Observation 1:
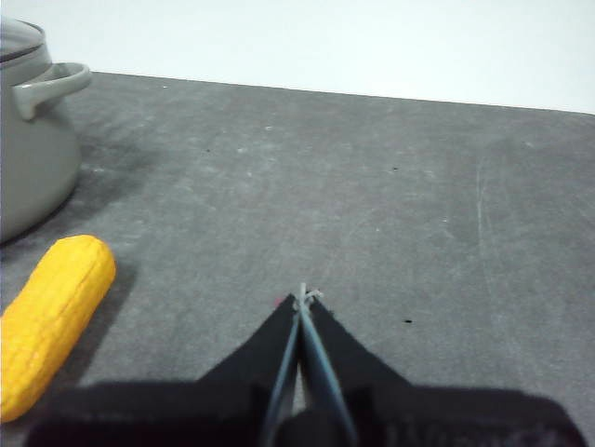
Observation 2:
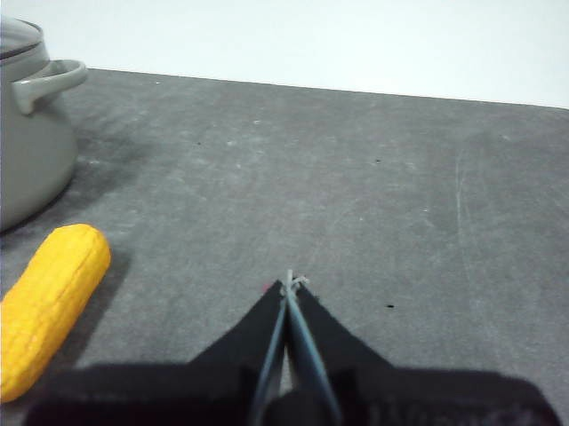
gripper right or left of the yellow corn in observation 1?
Right
